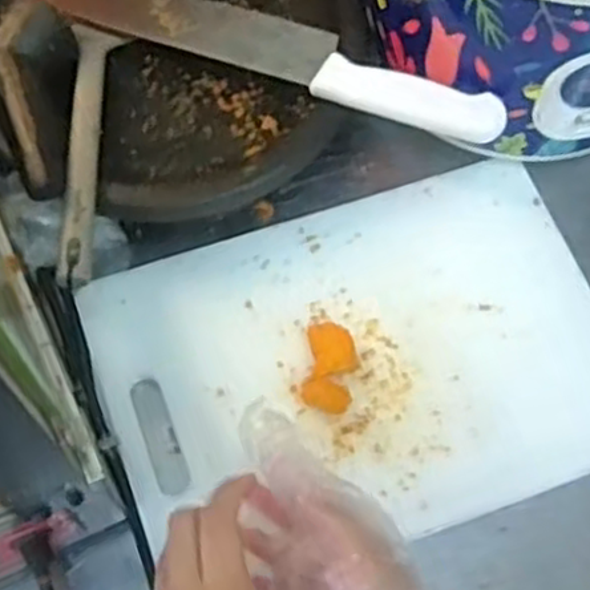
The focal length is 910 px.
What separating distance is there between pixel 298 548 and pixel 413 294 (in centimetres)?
26.6

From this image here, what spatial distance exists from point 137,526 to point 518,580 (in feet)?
0.813

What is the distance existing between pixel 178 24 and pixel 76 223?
0.184 m

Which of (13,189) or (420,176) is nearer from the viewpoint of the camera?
(13,189)

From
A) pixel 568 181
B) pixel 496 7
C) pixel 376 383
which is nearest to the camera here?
pixel 496 7

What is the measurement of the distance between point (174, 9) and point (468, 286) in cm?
29.2

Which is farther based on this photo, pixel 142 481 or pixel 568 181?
pixel 568 181

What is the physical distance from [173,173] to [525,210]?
0.261 meters

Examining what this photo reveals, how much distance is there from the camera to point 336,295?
0.646 metres

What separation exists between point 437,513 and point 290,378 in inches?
5.31

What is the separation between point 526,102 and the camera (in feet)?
2.027

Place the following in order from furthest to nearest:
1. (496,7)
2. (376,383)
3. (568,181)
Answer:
(568,181), (376,383), (496,7)

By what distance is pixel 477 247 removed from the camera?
66.6cm

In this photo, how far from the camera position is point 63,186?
0.585 metres

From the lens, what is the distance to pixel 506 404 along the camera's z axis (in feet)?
2.018

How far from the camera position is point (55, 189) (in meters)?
0.582

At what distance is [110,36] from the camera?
0.677 m

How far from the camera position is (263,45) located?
0.649 metres

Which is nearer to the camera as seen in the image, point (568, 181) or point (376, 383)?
point (376, 383)

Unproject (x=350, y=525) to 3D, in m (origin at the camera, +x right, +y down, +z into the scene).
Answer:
(0.027, 0.111, 0.430)

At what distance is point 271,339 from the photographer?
63.3 cm

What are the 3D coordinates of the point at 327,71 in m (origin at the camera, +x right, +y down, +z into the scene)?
(0.023, -0.153, 0.635)

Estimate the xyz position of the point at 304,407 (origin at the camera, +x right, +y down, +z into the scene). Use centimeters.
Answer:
(0.7, 7.6, 61.0)
